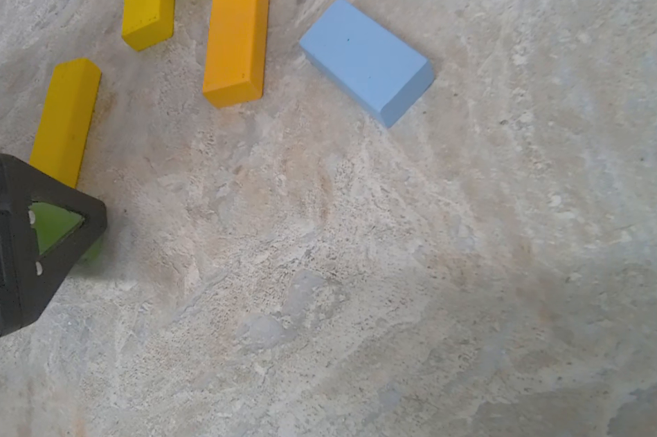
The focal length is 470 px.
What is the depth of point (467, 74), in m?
0.20
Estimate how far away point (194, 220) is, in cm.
23.8
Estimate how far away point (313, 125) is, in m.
0.22
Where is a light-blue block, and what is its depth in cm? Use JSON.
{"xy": [367, 60], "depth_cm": 20.3}
